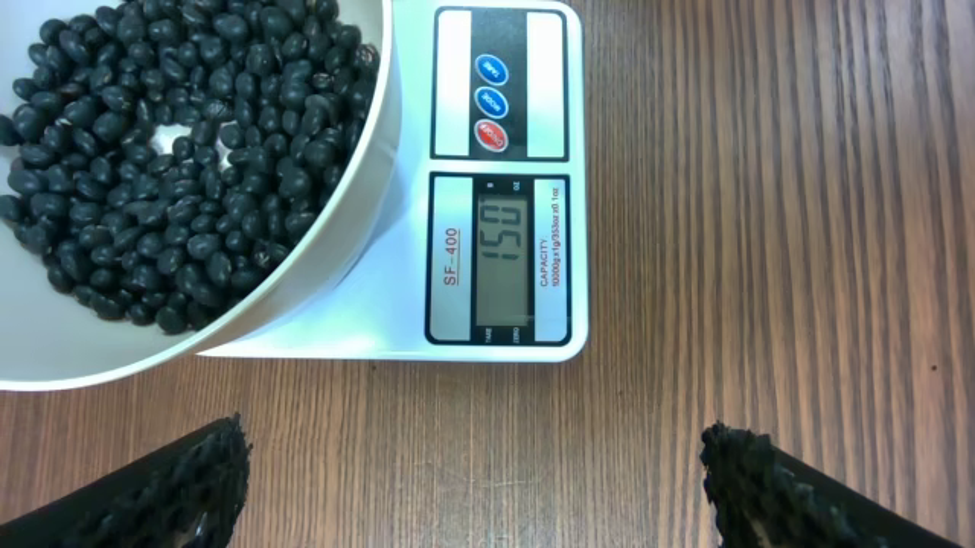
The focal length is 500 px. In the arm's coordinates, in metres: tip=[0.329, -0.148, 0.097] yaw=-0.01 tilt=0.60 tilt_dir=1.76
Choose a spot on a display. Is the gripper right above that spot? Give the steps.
Display: pixel (503, 210)
Going straight down, the gripper lands at: (521, 394)
Error right in the picture ~ -0.006 m
Error up in the picture ~ 0.072 m
Picture right, in the arm's axes = (cos(yaw), sin(yaw)) = (cos(-0.01), sin(-0.01)) = (1.000, -0.010)
Picture up, in the arm's axes = (-sin(yaw), cos(yaw)) = (0.010, 1.000)
Move = error right * picture right + error up * picture up = -0.006 * (1.000, -0.010) + 0.072 * (0.010, 1.000) = (-0.005, 0.072) m
Target = tip + move = (0.329, -0.148) + (-0.005, 0.072) = (0.324, -0.076) m
Length of the move = sqrt((-0.005)**2 + 0.072**2) = 0.072 m
Lined up (within 0.02 m)? 0.072 >= 0.02, so no
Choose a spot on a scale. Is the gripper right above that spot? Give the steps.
Scale: pixel (462, 289)
Going straight down, the gripper lands at: (521, 394)
Error right in the picture ~ -0.021 m
Error up in the picture ~ 0.041 m
Picture right, in the arm's axes = (cos(yaw), sin(yaw)) = (cos(-0.01), sin(-0.01)) = (1.000, -0.010)
Picture up, in the arm's axes = (-sin(yaw), cos(yaw)) = (0.010, 1.000)
Move = error right * picture right + error up * picture up = -0.021 * (1.000, -0.010) + 0.041 * (0.010, 1.000) = (-0.021, 0.041) m
Target = tip + move = (0.329, -0.148) + (-0.021, 0.041) = (0.308, -0.107) m
Length of the move = sqrt((-0.021)**2 + 0.041**2) = 0.046 m
Lined up (within 0.02 m)? 0.046 >= 0.02, so no
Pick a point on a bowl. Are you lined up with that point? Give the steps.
Bowl: pixel (66, 349)
Going straight down, the gripper lands at: (521, 394)
Error right in the picture ~ -0.125 m
Error up in the picture ~ 0.017 m
Picture right, in the arm's axes = (cos(yaw), sin(yaw)) = (cos(-0.01), sin(-0.01)) = (1.000, -0.010)
Picture up, in the arm's axes = (-sin(yaw), cos(yaw)) = (0.010, 1.000)
Move = error right * picture right + error up * picture up = -0.125 * (1.000, -0.010) + 0.017 * (0.010, 1.000) = (-0.125, 0.018) m
Target = tip + move = (0.329, -0.148) + (-0.125, 0.018) = (0.204, -0.130) m
Length of the move = sqrt((-0.125)**2 + 0.018**2) = 0.126 m
Lined up (within 0.02 m)? 0.126 >= 0.02, so no
